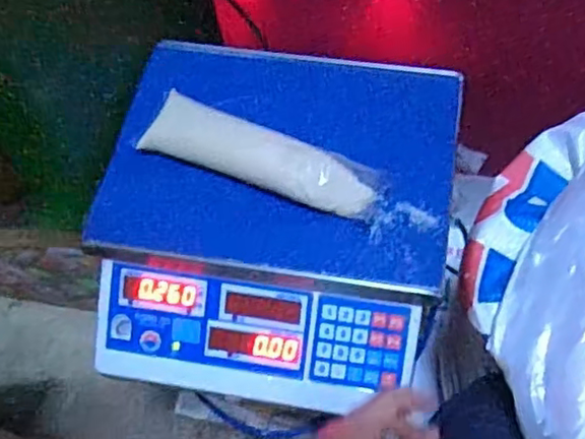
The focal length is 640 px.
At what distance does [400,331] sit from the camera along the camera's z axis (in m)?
0.526

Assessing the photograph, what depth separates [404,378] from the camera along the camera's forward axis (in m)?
0.531

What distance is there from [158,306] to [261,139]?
0.555 feet

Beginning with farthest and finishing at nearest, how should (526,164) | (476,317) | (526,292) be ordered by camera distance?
(526,164), (476,317), (526,292)

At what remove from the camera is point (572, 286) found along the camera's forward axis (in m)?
0.421

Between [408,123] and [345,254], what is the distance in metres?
0.144

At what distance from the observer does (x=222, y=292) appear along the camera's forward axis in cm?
55.5

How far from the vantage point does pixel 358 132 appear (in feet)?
1.944

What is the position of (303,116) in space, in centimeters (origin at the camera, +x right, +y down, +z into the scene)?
(1.0, -9.6, 60.0)

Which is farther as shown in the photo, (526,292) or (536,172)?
(536,172)

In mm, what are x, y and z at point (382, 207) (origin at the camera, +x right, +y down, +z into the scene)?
(76, -10, 540)

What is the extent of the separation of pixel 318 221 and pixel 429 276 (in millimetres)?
103

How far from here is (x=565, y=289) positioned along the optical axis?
0.421 m

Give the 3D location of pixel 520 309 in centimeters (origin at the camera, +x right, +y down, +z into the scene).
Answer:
(16.1, 6.4, 44.7)

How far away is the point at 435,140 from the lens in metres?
0.576

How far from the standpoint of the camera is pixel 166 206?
1.864 ft

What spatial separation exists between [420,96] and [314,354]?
25.6 cm

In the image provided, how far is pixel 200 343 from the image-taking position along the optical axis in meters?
0.564

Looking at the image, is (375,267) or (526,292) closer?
(526,292)

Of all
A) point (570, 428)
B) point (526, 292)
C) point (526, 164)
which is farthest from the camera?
point (526, 164)

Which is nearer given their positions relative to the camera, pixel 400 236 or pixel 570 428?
pixel 570 428

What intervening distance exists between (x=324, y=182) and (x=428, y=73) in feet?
0.550

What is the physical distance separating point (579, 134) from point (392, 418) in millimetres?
280
